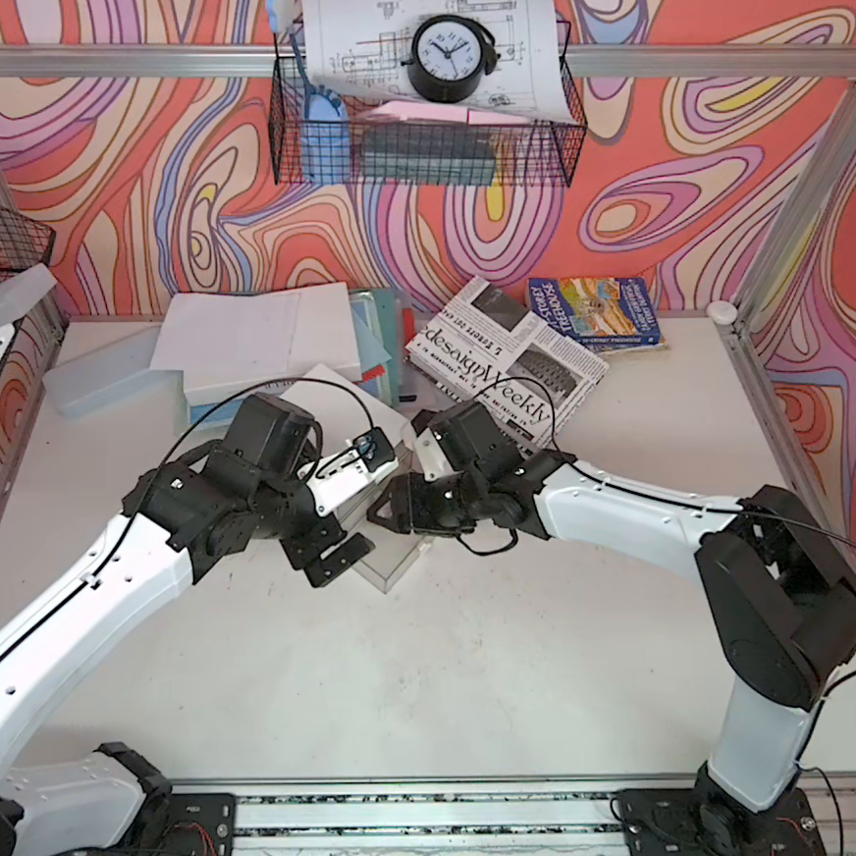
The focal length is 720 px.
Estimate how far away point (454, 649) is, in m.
0.877
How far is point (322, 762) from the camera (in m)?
0.799
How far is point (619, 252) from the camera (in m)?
1.177
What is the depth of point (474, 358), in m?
1.071
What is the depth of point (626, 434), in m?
1.082
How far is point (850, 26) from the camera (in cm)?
90.5
